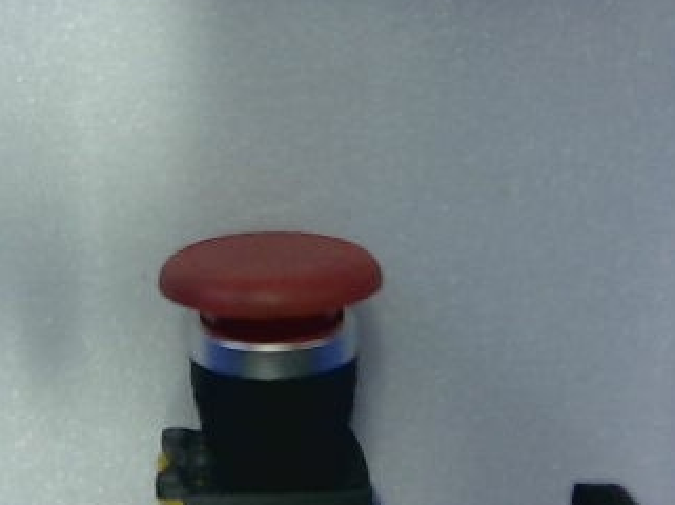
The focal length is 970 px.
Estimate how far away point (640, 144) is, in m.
0.185
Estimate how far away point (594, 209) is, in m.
0.187
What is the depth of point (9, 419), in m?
0.193
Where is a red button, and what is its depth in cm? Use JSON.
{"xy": [244, 276], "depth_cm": 15.9}
